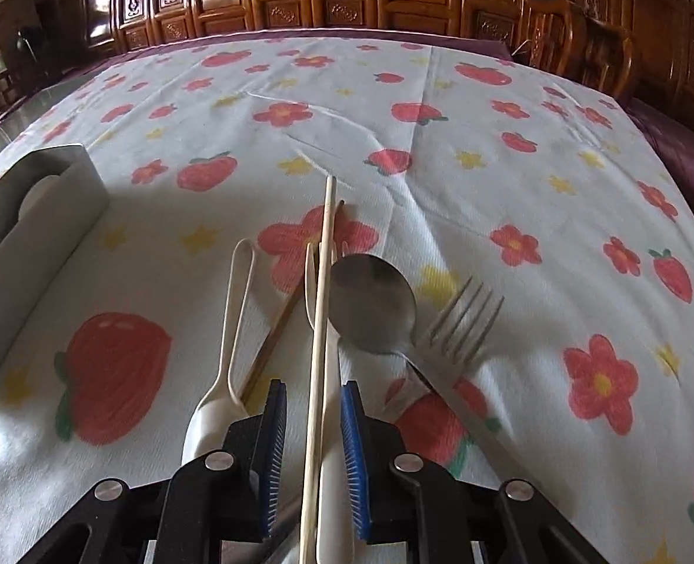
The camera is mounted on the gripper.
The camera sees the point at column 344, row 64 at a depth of 41.3 centimetres.
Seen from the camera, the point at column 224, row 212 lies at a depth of 23.2 centimetres.
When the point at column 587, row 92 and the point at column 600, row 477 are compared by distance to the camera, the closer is the point at column 600, row 477.
